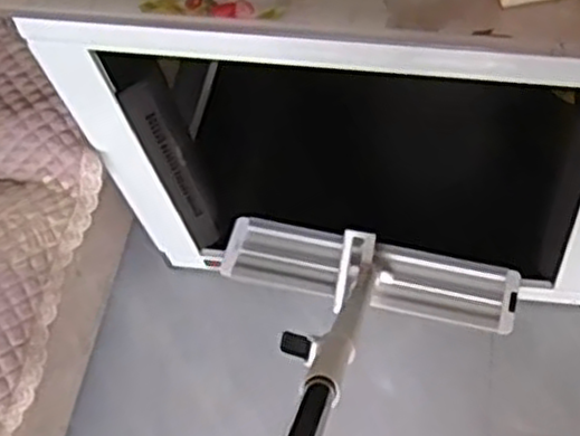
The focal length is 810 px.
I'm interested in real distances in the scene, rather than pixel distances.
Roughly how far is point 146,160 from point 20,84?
0.701 ft

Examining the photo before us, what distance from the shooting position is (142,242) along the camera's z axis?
1504 millimetres

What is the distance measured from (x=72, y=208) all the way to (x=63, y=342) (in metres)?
0.25

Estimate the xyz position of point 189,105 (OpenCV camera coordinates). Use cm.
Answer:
(-18.9, -21.8, 157.3)

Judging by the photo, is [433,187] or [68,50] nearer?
[68,50]

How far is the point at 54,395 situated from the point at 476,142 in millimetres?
952

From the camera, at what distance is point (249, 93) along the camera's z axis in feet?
5.73

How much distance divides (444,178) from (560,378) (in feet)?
1.93

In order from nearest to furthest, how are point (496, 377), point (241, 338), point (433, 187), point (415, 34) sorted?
point (415, 34) < point (496, 377) < point (241, 338) < point (433, 187)

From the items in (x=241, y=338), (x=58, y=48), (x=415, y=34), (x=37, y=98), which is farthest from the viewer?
(x=241, y=338)

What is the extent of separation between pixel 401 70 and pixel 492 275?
0.57 meters

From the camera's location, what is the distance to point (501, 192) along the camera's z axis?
5.676ft

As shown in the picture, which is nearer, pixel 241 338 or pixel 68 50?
pixel 68 50

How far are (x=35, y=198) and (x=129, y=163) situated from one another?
0.14 meters

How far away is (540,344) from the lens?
132.7 cm

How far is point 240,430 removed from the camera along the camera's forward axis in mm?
1431

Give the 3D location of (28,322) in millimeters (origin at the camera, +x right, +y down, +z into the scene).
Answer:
(-318, 125, 1079)

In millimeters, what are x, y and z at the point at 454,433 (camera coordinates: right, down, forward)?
(272, 350, 1338)

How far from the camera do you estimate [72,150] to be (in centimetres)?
116.8

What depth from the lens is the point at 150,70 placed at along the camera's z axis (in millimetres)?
1109

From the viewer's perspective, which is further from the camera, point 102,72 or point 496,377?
point 496,377

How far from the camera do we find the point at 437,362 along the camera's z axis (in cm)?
138.5

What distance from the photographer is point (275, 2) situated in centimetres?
88.2
